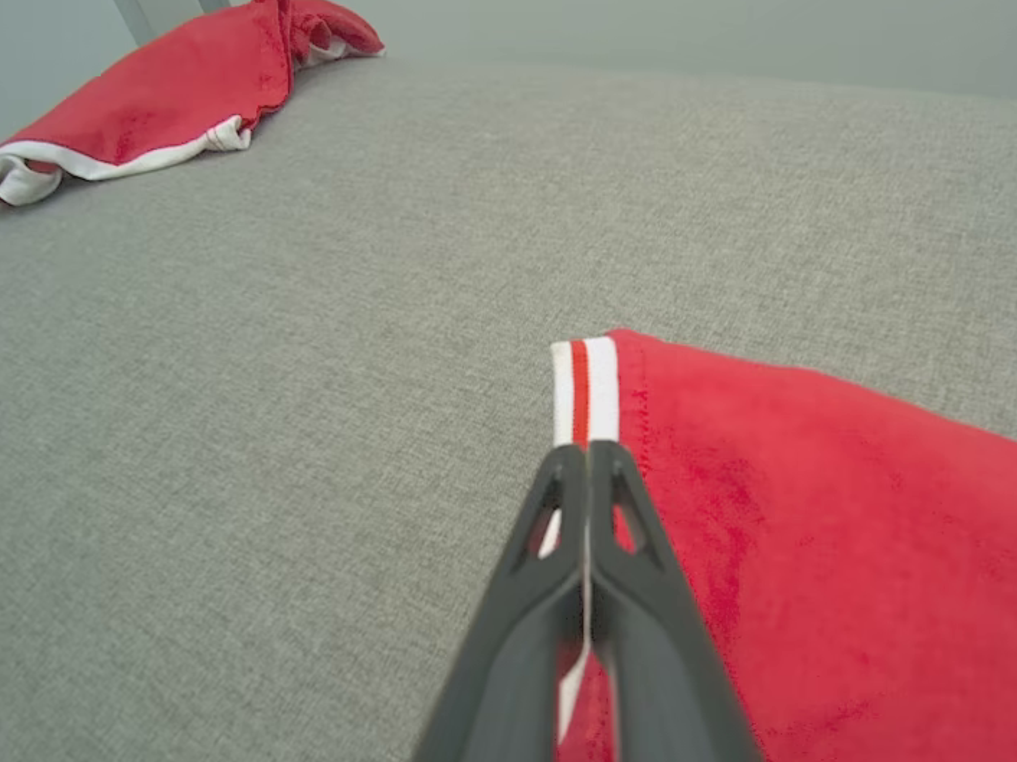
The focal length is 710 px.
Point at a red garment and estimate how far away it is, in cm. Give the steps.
Position in the image: (175, 105)
Endpoints: (4, 202), (349, 10)
Size in pixels = √((349 - 4)² + (202 - 10)²) = 395 px
Real size ≈ 23.2 cm
Distance from the camera = focal length · real size / size in pixels = 710 · 23.2 / 395 = 41.7 cm
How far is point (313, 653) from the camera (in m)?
0.168
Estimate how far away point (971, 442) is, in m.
0.155
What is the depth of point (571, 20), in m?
0.689
